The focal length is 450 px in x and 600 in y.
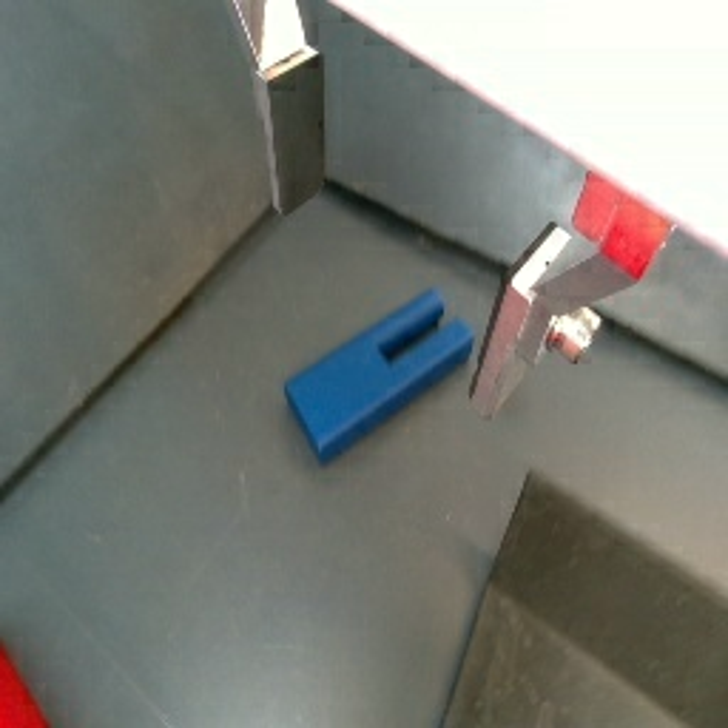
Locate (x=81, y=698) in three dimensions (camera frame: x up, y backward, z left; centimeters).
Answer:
(-9.7, -17.3, 10.8)

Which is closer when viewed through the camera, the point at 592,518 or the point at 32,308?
the point at 592,518

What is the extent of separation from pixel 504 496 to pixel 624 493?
0.060 meters

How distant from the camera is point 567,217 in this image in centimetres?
26.8

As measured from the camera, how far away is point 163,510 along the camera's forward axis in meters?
0.211

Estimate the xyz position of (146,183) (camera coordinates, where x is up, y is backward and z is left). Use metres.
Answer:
(0.080, -0.257, 0.122)

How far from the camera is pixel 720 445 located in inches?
9.10

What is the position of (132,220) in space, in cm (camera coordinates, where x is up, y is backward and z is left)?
(6.2, -25.1, 12.7)

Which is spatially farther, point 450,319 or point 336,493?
point 450,319

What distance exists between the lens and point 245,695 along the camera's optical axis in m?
0.174

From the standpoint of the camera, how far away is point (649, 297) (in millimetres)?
253

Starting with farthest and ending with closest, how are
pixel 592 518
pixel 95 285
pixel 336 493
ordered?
pixel 95 285 → pixel 336 493 → pixel 592 518

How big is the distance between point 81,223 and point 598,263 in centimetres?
24.6

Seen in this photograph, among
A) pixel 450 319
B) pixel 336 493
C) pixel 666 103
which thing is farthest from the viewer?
pixel 450 319

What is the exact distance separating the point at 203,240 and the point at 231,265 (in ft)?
0.075

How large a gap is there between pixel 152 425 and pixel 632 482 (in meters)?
0.247

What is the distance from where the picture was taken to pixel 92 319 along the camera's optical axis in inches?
9.25

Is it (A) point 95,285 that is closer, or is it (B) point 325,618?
(B) point 325,618

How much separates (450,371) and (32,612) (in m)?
0.214

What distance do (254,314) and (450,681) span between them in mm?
182

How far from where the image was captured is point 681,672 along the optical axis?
16.3 centimetres

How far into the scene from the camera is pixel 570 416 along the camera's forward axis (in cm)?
23.9

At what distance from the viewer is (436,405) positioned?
24.2 cm
